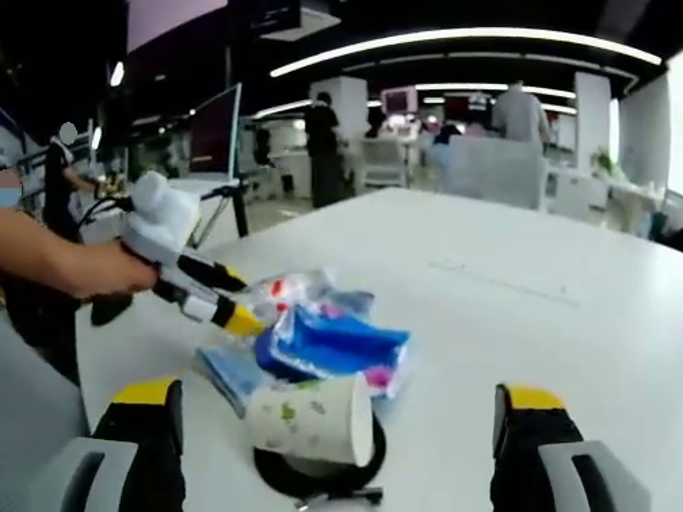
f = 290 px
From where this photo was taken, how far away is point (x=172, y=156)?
approximately 420.6cm
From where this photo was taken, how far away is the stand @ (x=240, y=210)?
approximately 83.4cm
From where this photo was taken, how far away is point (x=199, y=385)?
approximately 26.7cm
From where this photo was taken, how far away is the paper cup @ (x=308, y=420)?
approximately 16.0cm
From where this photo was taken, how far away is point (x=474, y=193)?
approximately 116.9cm
